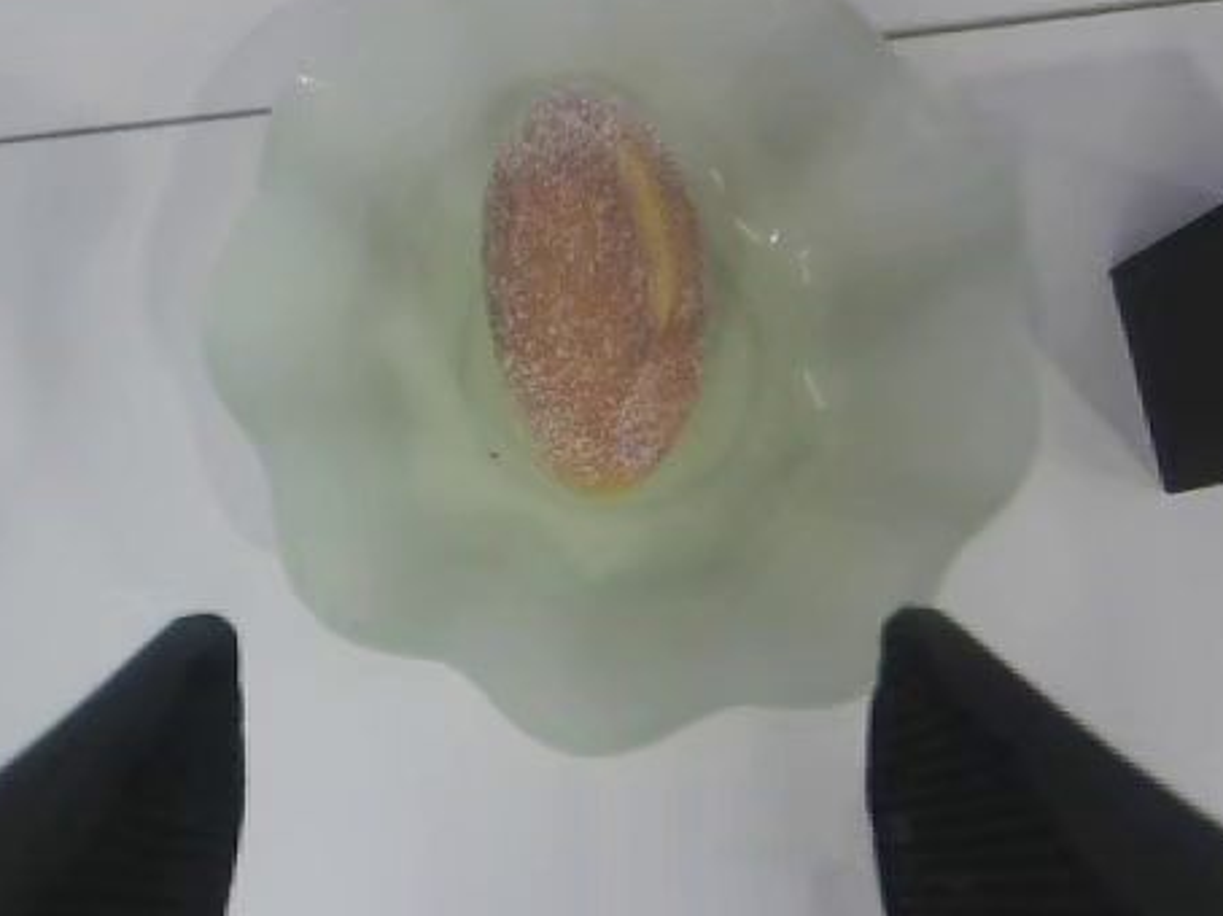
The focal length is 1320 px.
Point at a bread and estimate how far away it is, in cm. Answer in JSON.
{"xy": [593, 241], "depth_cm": 33.9}
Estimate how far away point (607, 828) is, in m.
0.38
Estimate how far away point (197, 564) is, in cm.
38.5
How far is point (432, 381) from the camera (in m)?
0.40
